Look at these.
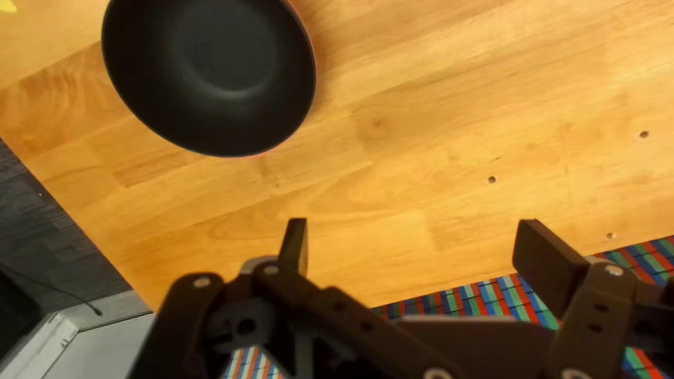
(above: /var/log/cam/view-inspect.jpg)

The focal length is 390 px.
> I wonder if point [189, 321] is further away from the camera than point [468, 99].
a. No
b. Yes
a
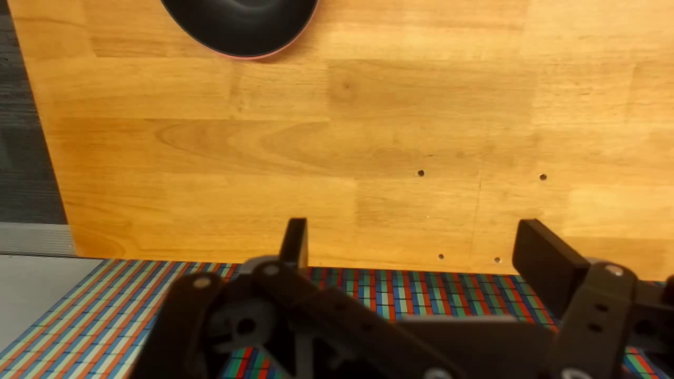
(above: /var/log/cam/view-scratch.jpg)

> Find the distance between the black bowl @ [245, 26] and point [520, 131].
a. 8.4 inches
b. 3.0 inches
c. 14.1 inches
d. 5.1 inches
c
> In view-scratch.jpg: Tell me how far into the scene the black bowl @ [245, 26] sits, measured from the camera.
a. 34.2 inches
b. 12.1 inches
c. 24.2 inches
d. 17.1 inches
d
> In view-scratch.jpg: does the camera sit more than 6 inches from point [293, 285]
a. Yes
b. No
b
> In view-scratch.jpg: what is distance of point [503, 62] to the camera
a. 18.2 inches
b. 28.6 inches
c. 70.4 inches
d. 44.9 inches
a
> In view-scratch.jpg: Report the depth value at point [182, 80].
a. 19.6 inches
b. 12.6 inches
a
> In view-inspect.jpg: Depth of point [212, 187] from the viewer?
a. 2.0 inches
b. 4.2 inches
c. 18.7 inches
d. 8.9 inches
c
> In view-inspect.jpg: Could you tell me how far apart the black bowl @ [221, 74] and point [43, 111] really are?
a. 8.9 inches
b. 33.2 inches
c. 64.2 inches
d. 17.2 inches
a
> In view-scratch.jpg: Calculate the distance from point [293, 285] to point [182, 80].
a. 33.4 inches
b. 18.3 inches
b
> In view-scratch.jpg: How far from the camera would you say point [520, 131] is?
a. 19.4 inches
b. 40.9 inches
a
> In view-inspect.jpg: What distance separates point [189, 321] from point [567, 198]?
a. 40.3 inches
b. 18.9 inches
b
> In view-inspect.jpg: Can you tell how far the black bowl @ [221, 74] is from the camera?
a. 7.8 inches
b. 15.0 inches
b
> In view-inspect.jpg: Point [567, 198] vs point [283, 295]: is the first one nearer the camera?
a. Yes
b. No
b
